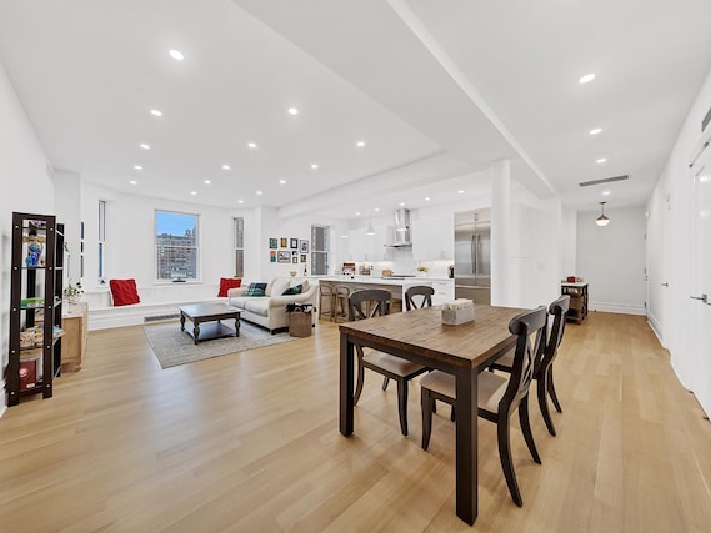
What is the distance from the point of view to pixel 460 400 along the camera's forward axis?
141cm

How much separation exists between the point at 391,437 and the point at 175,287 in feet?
22.5

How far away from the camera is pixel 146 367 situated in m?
3.29

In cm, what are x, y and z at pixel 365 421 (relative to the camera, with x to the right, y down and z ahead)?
(7, 119, 224)

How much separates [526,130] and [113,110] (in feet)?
14.7

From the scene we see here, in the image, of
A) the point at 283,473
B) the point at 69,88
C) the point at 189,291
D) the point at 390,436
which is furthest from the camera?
the point at 189,291

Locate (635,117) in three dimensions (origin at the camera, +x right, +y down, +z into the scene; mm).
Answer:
(2823, -1508, 3096)

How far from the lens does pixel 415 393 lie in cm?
276

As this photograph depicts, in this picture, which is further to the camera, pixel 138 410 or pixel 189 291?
pixel 189 291

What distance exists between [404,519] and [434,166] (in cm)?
413

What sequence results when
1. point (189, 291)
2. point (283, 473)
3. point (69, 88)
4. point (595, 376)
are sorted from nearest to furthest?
point (283, 473)
point (69, 88)
point (595, 376)
point (189, 291)

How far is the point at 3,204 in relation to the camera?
2243mm

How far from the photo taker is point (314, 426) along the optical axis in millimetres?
2151

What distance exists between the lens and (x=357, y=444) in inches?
76.4

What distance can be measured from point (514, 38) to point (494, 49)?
0.13 metres

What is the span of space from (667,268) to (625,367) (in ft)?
5.25

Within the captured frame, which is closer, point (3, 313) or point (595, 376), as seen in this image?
point (3, 313)

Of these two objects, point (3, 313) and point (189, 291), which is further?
point (189, 291)

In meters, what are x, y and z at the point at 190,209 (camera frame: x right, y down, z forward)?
(-4.26, -1.47, 7.30)

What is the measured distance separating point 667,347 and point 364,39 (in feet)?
17.9

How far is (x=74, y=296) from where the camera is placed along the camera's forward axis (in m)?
3.84

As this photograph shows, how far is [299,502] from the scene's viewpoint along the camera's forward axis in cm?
145

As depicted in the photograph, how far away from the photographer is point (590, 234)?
7806 mm
